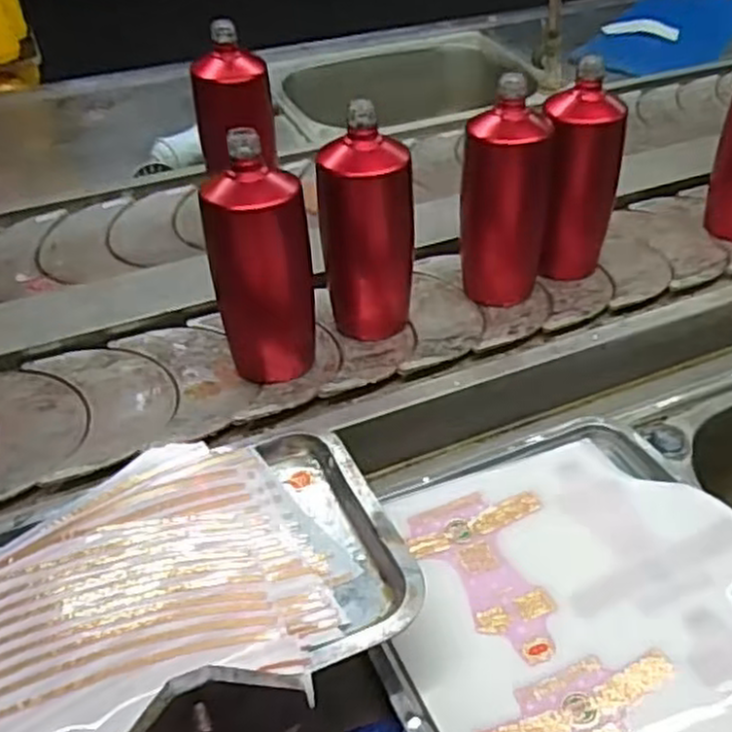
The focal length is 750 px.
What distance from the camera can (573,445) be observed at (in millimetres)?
621

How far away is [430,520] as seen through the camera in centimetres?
56.1

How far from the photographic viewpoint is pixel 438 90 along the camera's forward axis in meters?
1.49

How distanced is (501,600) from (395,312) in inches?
12.29

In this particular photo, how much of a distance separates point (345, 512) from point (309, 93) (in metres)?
1.12

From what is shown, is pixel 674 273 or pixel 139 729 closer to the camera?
pixel 139 729

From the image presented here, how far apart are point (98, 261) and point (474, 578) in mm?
580

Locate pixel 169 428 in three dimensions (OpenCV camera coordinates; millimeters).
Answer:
(-164, 53, 643)

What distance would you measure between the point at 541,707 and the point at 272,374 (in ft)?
1.19

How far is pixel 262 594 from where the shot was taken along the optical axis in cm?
46.7

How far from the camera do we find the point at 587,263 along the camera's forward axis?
80.0 centimetres

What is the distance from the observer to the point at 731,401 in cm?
67.0

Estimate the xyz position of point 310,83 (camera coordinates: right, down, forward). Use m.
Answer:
(-0.099, -0.515, 1.440)

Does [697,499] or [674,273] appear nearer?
[697,499]

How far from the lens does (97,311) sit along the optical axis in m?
0.81

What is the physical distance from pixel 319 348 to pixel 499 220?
0.684 feet

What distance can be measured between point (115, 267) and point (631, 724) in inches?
27.39

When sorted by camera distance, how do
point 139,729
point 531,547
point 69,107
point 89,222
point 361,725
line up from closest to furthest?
1. point 139,729
2. point 361,725
3. point 531,547
4. point 89,222
5. point 69,107

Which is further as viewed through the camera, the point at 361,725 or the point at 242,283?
the point at 242,283

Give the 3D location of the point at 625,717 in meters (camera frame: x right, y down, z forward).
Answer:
(0.157, 0.212, 0.431)

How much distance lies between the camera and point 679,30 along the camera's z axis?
1.49 m

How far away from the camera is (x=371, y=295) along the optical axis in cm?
70.0

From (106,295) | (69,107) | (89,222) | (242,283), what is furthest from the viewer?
(69,107)
